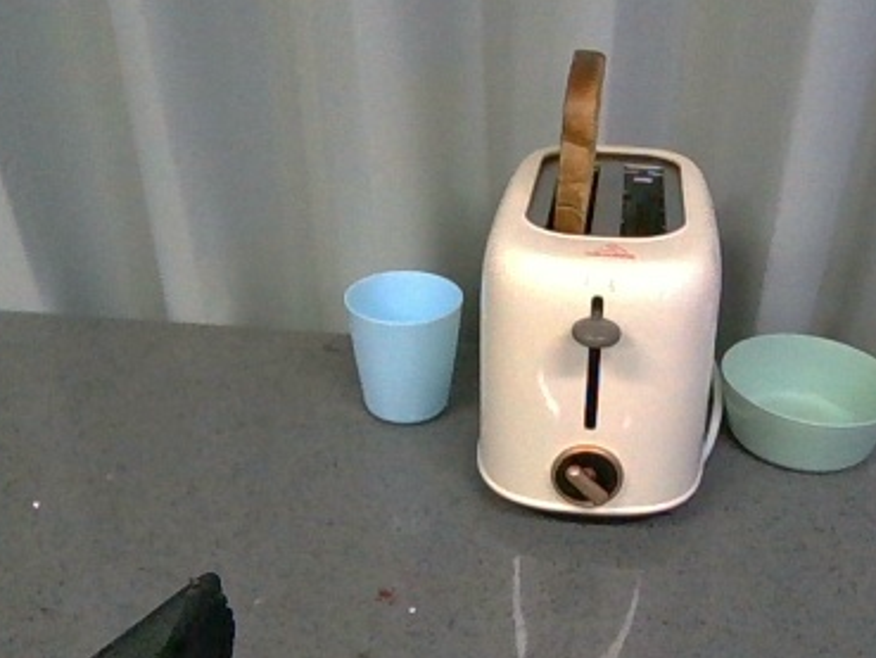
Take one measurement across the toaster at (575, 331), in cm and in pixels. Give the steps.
Real size ≈ 12.3 cm
Edge pixels: (480, 331), (715, 331)
Apparent size = 715 − 480 = 235 px
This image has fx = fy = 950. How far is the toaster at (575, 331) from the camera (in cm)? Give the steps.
Depth = focal length × real size ÷ apparent size = 950 × 12.3 ÷ 235 = 49.7 cm
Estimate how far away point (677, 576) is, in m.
0.521
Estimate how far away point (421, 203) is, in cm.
69.0
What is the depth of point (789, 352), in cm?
69.2
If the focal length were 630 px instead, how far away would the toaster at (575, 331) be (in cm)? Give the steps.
Depth = focal length × real size ÷ apparent size = 630 × 12.3 ÷ 235 = 33.0 cm
